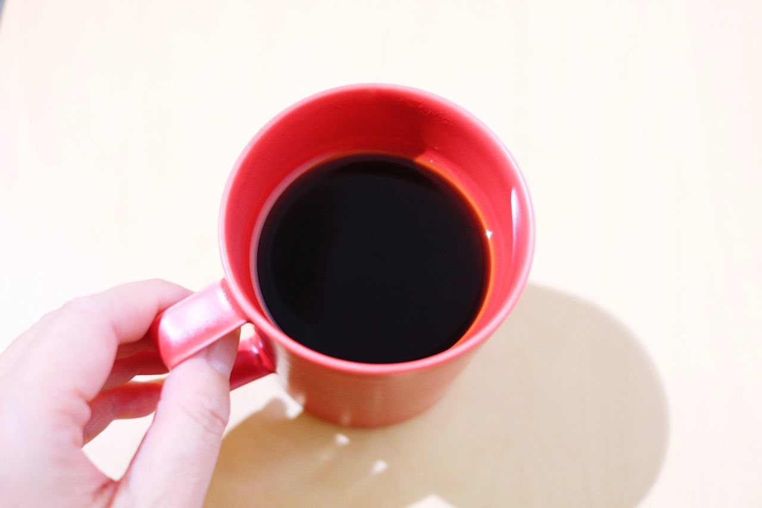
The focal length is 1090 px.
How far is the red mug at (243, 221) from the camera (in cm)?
34.1
